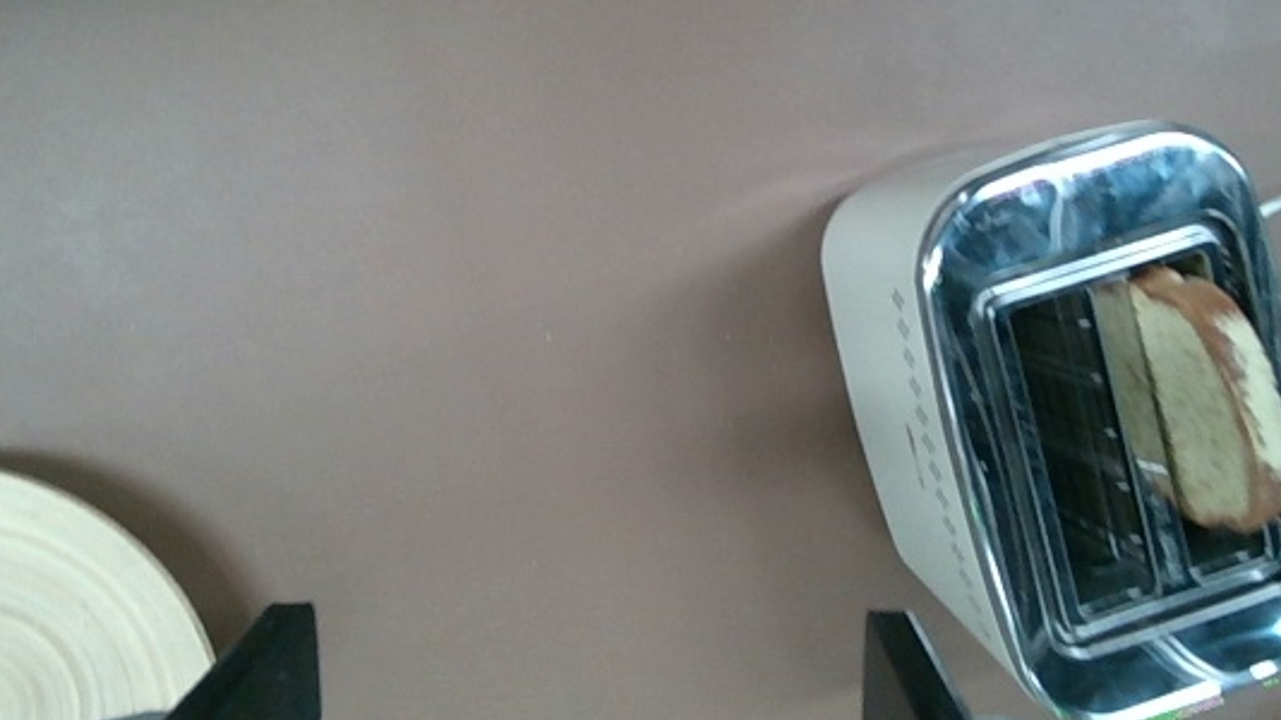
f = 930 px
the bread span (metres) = 0.11
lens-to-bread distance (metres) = 0.35
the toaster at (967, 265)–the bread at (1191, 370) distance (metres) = 0.09
